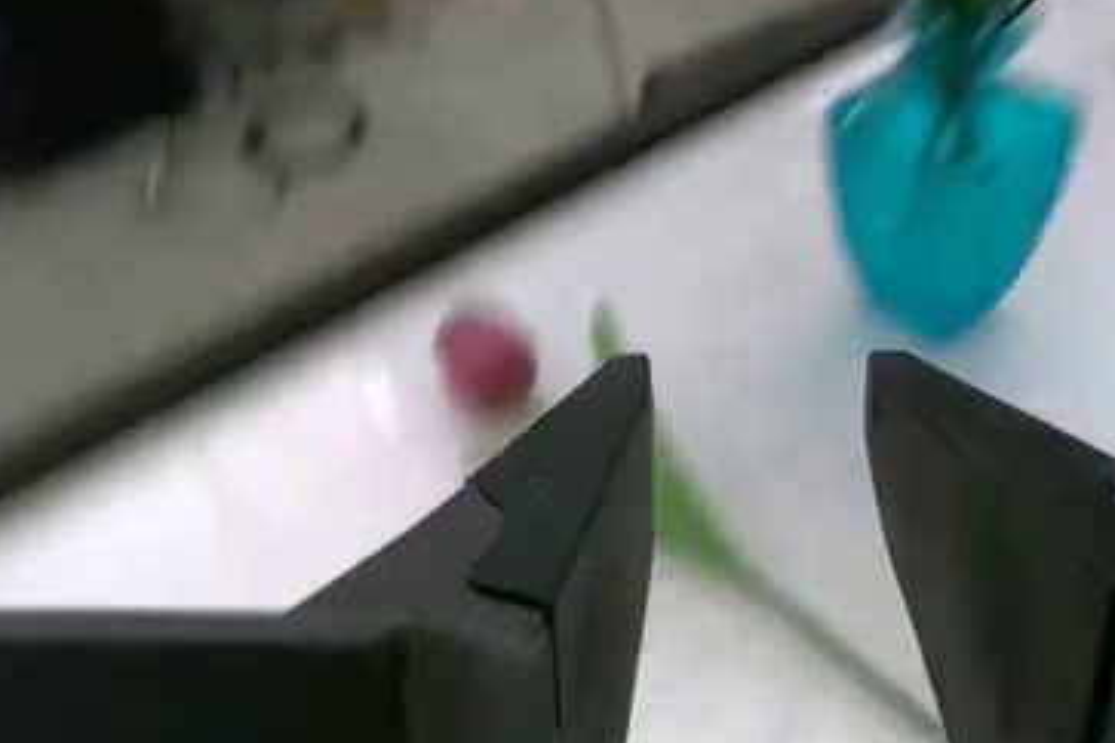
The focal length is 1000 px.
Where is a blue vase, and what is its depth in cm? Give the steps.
Pixel: (953, 198)
Edges: (856, 272), (1020, 80)
Apparent size = sqrt((1020 - 856)^2 + (272 - 80)^2) = 253 px
True size ≈ 9.2 cm
Distance = focal length * true size / apparent size = 1000 * 9.2 / 253 = 36.4 cm
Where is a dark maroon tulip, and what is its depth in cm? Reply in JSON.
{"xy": [486, 360], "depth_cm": 36.7}
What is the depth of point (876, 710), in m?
0.283
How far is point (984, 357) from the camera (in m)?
0.393
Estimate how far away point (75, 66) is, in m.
2.166
